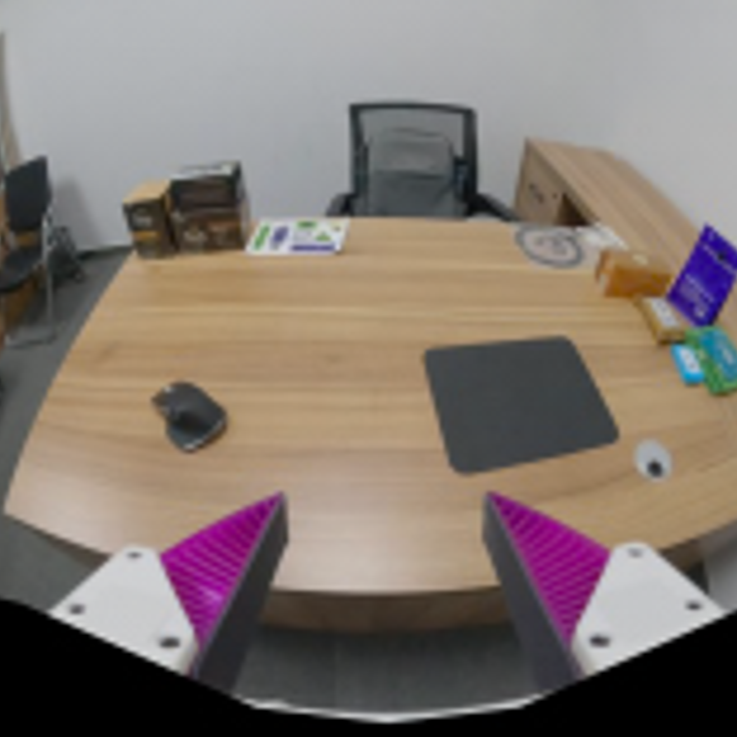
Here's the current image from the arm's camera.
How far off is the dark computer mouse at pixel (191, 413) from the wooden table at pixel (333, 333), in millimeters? That's roughly 251 millimeters.
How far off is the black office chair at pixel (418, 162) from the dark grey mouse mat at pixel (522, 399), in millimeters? That's roughly 891 millimeters.
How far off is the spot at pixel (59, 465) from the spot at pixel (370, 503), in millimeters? That's roughly 455 millimeters.
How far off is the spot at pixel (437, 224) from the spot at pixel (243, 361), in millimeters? That's roughly 530 millimeters.
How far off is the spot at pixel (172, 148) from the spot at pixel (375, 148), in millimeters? That's roughly 1274 millimeters.
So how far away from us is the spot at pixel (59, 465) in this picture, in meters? That's 0.460 meters.
